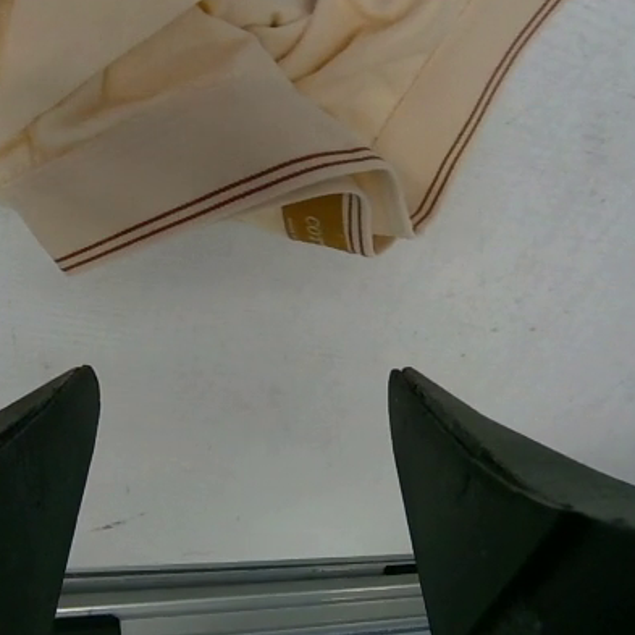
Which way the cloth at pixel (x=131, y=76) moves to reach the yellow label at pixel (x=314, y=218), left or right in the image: right.
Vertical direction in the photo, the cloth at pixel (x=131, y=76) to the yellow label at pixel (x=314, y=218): down.
